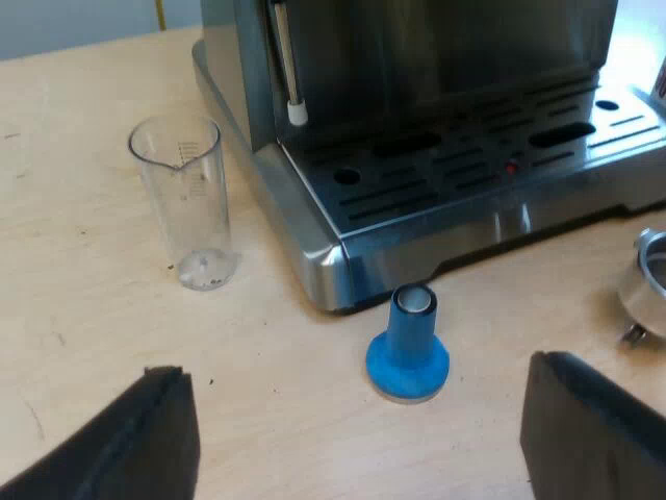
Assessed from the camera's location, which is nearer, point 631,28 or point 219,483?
point 219,483

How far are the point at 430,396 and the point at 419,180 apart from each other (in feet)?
0.48

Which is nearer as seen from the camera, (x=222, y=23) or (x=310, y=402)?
(x=310, y=402)

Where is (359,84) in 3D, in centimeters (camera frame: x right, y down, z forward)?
(1.3, -13.1, 45.7)

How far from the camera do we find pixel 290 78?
416 mm

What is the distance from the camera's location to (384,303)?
1.410 feet

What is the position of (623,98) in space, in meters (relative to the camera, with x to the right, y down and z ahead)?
(0.223, -0.132, 0.503)

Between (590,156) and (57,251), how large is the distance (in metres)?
0.39

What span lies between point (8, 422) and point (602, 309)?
379 mm

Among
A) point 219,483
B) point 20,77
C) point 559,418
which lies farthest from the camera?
point 20,77

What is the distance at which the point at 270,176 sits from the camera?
44.2cm

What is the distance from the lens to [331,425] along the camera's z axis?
368 millimetres

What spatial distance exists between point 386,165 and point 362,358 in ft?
0.46

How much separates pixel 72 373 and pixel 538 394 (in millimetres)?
349

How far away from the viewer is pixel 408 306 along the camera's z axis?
33.7 cm

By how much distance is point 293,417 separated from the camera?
37.1 cm

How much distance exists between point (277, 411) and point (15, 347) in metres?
0.18

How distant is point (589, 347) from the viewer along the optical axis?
1.333ft

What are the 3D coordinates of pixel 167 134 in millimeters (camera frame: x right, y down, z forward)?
(-107, -80, 389)

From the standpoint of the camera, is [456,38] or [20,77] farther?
[20,77]

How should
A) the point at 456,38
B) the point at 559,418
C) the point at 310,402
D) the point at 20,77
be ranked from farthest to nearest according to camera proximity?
the point at 20,77 → the point at 456,38 → the point at 310,402 → the point at 559,418

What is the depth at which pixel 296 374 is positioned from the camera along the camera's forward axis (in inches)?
15.43

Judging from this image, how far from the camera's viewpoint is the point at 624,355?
1.320 feet
